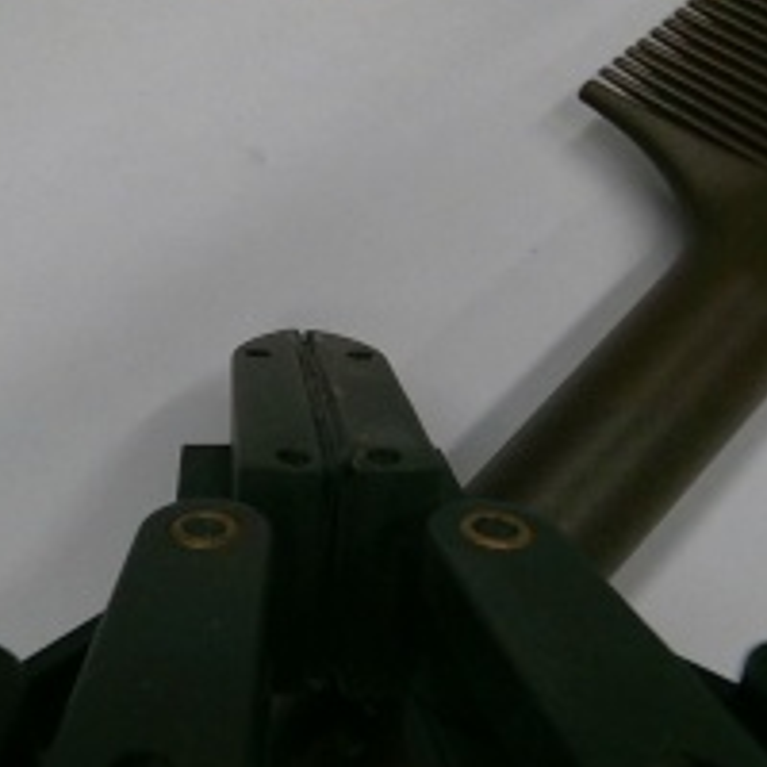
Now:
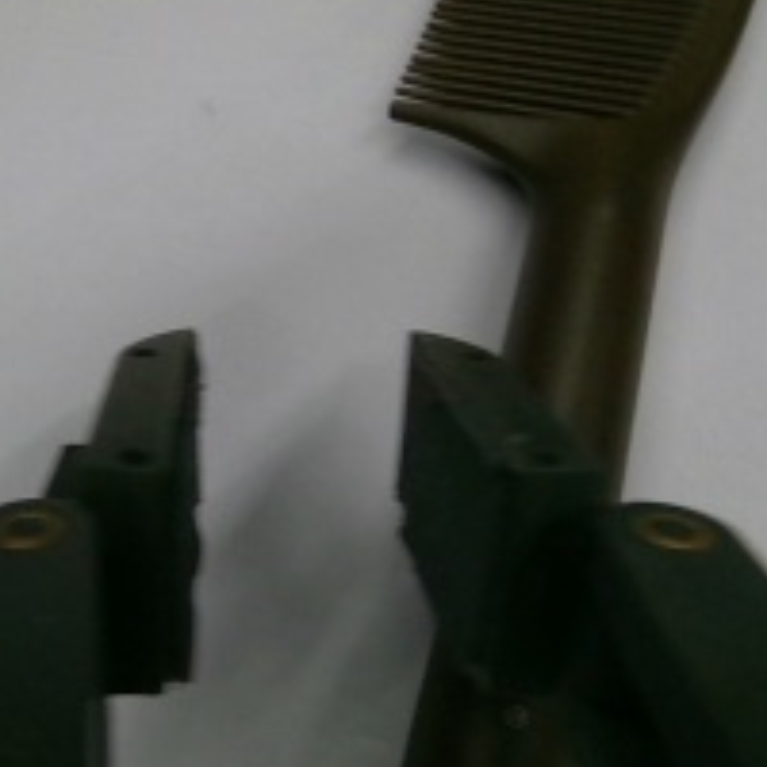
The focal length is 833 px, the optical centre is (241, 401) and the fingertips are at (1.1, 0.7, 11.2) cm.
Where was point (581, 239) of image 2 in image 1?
[703, 305]
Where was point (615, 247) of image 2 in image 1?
[745, 338]
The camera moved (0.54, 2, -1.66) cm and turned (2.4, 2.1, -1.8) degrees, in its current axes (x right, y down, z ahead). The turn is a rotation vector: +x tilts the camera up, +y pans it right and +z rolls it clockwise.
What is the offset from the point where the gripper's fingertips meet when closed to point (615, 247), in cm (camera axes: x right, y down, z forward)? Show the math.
In image 1: (745, 338)
Lens distortion: small
Without the rotation = (745, 338) rotated by (-2.4, -2.1, 1.8) degrees = (704, 389)
Parallax in y = 389 - 247 = 142 px
Pixels from centre = 389 - 401 = -12 px
Depth = (focal length * move down - pixels from centre * move ahead) / parallax = (833 * 2 - (-12) * (-1.66)) / 142 = (1666 - 19.92) / 142 = 1646.08 / 142 = 11.6 cm
Right of the camera = (x - centre x) * depth / focal length = (615 - 241) * 11.6 / 833 = 5.2 cm
Down from the camera = (y - centre y) * depth / focal length = (247 - 401) * 11.6 / 833 = -2.1 cm
From the fingertips = (right, down, depth) - fingertips = (5.2, -2.1, 11.6) - (1.1, 0.7, 11.2) = (4.1, -2.8, 0.4) cm
If I closed now, would that point be between the fingertips? no
